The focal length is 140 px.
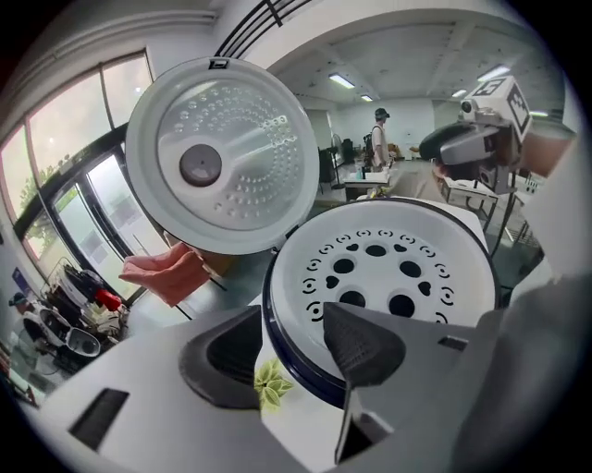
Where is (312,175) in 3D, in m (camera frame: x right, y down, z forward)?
(0.036, -0.105, 0.227)

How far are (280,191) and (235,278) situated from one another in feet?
5.269

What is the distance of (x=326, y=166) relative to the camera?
151.80 inches

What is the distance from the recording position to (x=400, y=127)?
344.4 centimetres

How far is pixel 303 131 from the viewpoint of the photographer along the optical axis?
204mm

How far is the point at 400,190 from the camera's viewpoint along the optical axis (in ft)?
2.825

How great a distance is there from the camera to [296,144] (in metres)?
0.207

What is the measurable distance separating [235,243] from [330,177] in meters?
4.420

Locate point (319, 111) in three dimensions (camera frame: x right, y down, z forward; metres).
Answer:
(1.019, -4.527, 4.005)

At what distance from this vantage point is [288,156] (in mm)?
205

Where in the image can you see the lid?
(223, 158)

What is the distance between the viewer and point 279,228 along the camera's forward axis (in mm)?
197

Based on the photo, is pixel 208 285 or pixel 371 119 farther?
pixel 371 119

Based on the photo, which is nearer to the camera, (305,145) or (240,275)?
(305,145)

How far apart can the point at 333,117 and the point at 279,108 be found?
20.708ft

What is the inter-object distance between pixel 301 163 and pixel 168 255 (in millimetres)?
1815

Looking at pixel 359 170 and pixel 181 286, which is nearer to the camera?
pixel 181 286

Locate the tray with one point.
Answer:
(388, 269)

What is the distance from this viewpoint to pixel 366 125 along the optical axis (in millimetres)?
3904
